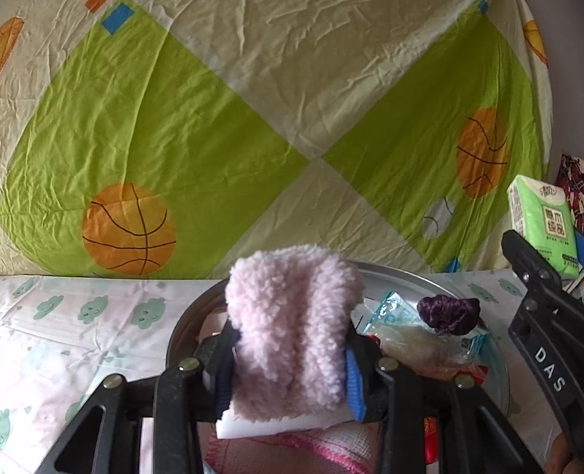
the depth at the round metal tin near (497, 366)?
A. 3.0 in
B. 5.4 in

B

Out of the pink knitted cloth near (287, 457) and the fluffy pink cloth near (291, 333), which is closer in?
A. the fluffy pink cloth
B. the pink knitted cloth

A

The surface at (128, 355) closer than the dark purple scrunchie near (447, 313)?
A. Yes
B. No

B

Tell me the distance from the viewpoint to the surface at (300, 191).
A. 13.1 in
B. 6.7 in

A

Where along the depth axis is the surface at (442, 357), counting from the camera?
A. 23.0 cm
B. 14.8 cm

B

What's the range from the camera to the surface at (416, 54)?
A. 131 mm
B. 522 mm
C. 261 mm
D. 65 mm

C

